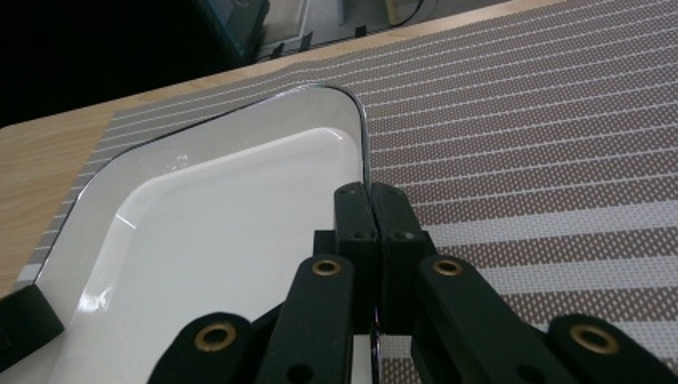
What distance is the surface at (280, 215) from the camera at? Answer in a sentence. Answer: The depth is 16.5 centimeters.
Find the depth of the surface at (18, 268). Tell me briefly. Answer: Approximately 23.4 centimeters.
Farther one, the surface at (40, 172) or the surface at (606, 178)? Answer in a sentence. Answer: The surface at (40, 172) is farther.
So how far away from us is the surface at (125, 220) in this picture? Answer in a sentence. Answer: The camera is 18.5 centimeters from the surface at (125, 220).
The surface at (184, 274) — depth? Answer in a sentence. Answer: The camera is 16.3 centimeters from the surface at (184, 274).
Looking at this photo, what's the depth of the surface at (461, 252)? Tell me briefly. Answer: Estimated at 15.0 centimeters.
